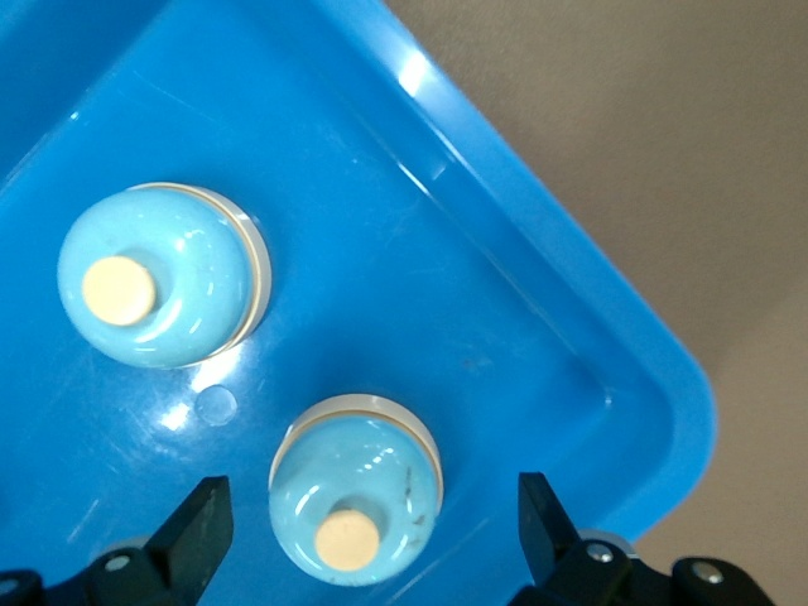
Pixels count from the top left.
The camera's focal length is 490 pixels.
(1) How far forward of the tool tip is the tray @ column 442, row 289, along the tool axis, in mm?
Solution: 25 mm.
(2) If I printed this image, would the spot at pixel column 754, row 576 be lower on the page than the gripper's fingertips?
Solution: Yes.
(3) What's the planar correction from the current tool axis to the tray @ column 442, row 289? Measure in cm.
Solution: Right: 2.4 cm and up: 6.3 cm.
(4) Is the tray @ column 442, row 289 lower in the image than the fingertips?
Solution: No.
